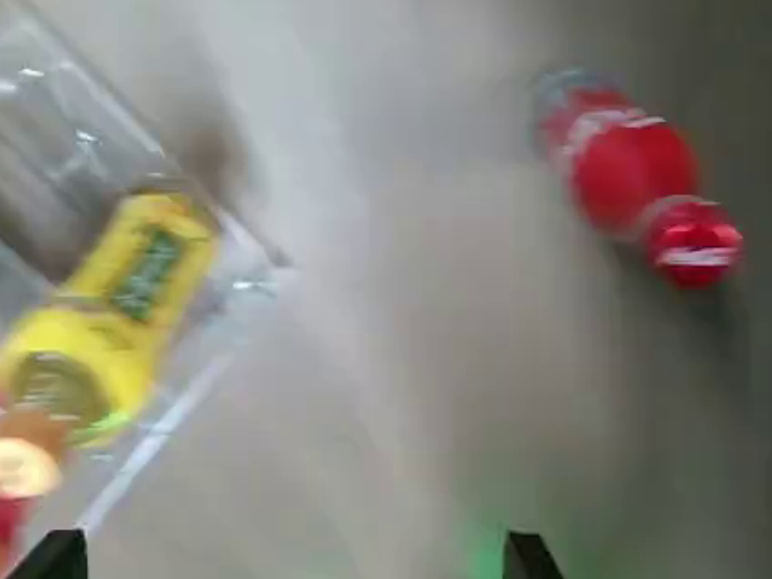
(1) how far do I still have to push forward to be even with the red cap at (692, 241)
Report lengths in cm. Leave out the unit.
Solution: 8.4
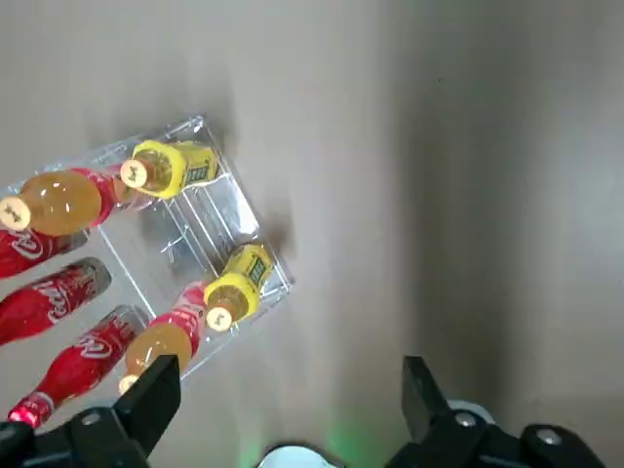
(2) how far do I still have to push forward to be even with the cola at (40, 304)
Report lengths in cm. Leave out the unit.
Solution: 21.2
